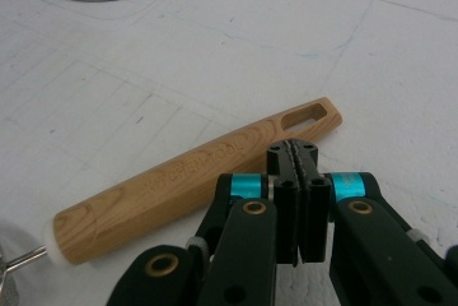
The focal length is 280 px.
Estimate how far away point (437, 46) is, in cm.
15.9
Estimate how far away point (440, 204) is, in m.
0.11
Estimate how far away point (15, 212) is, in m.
0.12
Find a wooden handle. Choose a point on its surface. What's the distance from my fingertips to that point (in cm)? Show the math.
Where the fingertips would meet: pixel (282, 168), depth ≈ 11.2 cm
Wooden handle: pixel (172, 189), depth ≈ 10.2 cm
Forward = object depth - fingertip depth = 10.2 - 11.2 = -1.0 cm
Right of the fingertips ≈ -4.1 cm
Down from the fingertips ≈ 0.7 cm
Straight-line distance = √(forward² + right² + down²) = √((-1.0)² + (-4.1)² + 0.7²) = 4.3 cm
